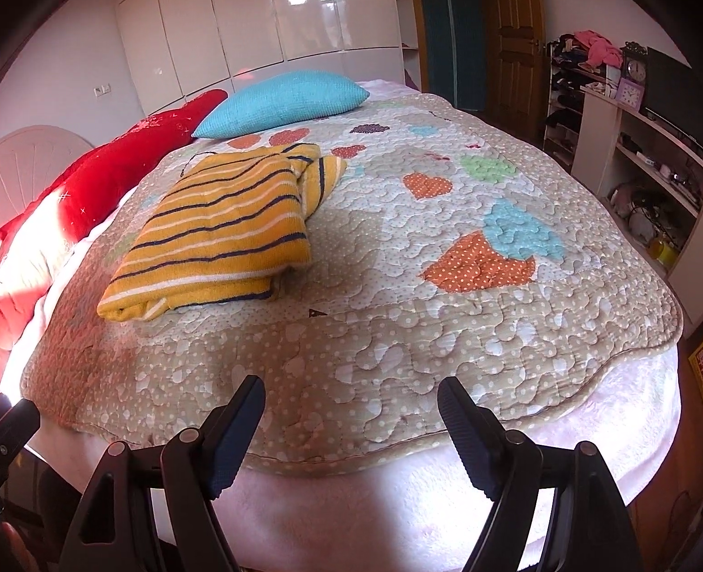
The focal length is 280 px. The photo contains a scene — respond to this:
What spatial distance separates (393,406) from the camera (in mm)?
143

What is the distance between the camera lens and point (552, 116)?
139.5 centimetres

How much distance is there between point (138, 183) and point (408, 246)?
0.81m

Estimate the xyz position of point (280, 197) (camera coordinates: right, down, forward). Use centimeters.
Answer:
(-5.6, -7.0, 20.8)

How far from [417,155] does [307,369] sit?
13.02 inches

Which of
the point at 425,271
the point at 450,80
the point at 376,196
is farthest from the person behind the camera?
the point at 450,80

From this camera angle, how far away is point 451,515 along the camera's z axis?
0.334 ft

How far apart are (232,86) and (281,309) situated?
7.423 feet

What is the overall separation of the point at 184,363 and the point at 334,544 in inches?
6.35

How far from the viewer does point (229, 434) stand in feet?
0.24

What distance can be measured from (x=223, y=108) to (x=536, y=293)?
0.73 m

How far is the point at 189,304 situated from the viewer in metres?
0.21

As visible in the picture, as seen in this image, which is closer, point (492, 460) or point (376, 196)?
point (492, 460)

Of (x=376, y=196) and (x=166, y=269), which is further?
(x=376, y=196)

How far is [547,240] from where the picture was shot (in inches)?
8.45

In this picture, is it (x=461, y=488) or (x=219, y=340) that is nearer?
(x=461, y=488)

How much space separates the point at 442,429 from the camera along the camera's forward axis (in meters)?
0.13

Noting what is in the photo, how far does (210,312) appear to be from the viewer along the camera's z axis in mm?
208

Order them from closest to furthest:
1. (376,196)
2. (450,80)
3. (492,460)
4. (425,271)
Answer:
(492,460) → (425,271) → (376,196) → (450,80)

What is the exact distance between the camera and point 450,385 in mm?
101

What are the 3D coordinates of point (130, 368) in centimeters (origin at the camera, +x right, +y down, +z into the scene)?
(-19.2, 6.7, 17.7)

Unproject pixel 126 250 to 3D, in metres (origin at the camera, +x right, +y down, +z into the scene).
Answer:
(-0.357, -0.064, 0.334)

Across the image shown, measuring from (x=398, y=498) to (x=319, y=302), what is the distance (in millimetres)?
140
